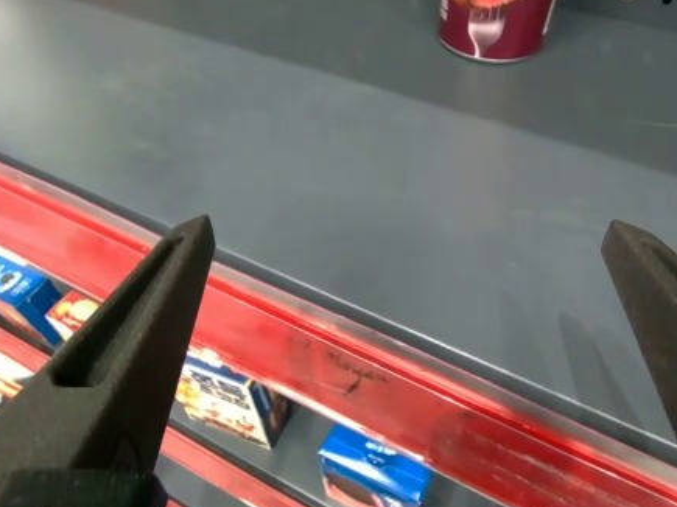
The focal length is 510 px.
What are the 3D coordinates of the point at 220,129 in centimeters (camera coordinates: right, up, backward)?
(-5.5, 5.8, -24.3)

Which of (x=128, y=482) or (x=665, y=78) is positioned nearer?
(x=128, y=482)

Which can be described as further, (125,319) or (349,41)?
(349,41)

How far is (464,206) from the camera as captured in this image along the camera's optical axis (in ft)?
0.66

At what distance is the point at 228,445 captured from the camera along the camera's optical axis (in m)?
0.59

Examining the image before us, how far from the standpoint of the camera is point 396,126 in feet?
0.78

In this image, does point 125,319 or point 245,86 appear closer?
point 125,319

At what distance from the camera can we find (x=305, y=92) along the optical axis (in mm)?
260

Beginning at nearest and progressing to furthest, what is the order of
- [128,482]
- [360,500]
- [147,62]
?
[128,482] < [147,62] < [360,500]

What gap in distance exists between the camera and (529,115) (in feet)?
0.80

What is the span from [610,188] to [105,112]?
0.24m

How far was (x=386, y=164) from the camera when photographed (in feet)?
0.72

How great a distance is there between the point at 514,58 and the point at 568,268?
0.15 meters

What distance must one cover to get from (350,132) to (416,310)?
4.01 inches

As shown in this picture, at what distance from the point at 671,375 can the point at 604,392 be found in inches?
2.41

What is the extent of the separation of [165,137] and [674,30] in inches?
11.82

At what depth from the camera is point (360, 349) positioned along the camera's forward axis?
6.74 inches

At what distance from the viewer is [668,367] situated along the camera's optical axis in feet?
0.30

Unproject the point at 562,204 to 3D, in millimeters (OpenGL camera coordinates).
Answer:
(91, 20, -202)

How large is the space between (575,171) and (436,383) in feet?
0.39

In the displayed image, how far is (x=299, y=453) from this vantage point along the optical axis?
22.41 inches

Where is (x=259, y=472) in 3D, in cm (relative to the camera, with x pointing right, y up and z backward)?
(-8.6, -24.1, -57.2)

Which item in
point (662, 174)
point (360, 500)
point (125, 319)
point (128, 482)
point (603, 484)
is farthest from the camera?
point (360, 500)
